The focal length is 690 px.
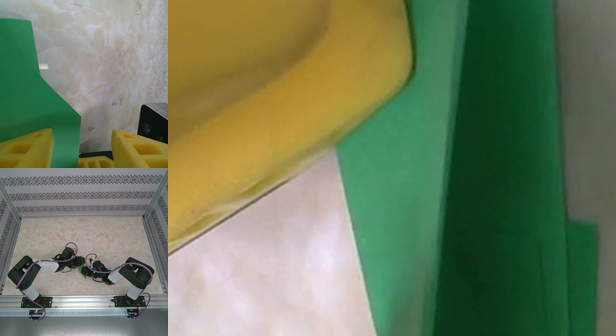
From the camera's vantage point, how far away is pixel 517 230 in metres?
0.094

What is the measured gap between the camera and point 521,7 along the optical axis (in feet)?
0.302

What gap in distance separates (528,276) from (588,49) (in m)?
0.031

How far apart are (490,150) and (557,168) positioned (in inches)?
0.45

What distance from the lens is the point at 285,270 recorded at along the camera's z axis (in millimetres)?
147

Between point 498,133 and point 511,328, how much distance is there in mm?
26

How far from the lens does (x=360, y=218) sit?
0.372ft

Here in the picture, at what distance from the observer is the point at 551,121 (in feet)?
0.295

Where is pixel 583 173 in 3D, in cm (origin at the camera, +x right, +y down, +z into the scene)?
(2.5, 0.1, 9.0)

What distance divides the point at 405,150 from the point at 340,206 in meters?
0.035

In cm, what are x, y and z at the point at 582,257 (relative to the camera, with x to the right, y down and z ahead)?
(2.4, 1.1, 8.8)

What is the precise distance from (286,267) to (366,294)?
2.8cm

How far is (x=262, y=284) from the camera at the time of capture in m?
0.154

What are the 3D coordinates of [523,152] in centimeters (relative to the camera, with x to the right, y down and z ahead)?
(1.8, -0.2, 9.3)

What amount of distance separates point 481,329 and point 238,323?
82 mm

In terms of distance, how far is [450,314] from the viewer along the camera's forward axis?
10.3cm

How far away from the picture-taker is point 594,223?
8.9 centimetres

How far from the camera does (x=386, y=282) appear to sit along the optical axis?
109 mm
